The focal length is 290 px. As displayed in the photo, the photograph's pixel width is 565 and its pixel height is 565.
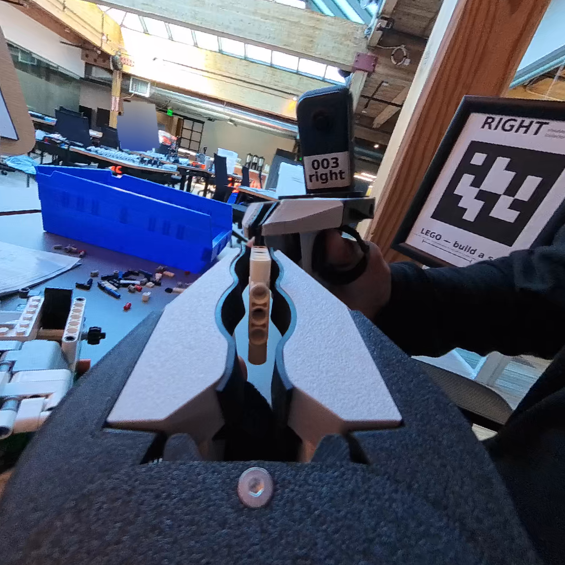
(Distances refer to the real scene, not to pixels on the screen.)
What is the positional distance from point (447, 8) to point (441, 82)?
0.193m

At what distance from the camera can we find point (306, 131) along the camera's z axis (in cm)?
25.0

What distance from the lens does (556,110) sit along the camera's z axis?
0.495m

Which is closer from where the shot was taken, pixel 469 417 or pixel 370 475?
pixel 370 475

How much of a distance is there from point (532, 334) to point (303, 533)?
0.371 m

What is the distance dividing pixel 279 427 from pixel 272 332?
0.180 m

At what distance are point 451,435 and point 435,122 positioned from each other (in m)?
0.841

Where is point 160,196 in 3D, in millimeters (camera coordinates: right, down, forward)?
(-271, -188, 620)

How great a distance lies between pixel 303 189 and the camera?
3.999m

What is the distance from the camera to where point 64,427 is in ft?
0.192

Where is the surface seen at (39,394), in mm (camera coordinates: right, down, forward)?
(-110, 50, 123)

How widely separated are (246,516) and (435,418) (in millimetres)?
45

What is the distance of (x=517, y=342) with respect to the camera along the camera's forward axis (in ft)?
1.081

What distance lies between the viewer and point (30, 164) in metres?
2.378

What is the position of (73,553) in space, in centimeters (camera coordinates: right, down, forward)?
(-3.0, 3.9, 4.0)

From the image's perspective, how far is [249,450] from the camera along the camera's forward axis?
18.6cm

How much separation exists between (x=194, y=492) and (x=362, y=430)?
0.118 feet

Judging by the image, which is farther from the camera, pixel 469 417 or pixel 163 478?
pixel 469 417

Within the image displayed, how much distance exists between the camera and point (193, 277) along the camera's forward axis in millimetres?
468

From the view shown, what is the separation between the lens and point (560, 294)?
295 millimetres
